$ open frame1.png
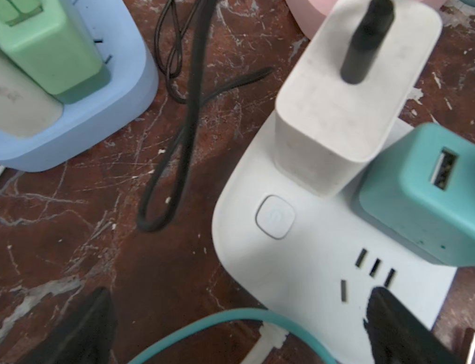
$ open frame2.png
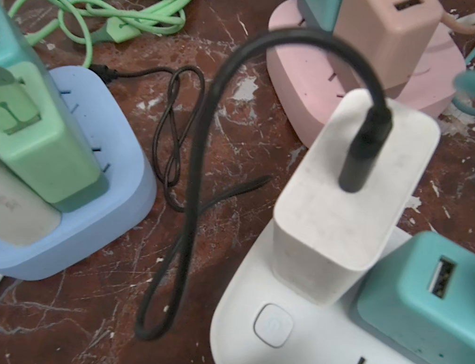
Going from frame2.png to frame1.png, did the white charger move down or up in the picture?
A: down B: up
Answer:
B: up
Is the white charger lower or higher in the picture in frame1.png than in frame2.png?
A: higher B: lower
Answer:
A: higher
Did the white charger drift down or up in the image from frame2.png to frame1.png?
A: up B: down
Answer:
A: up
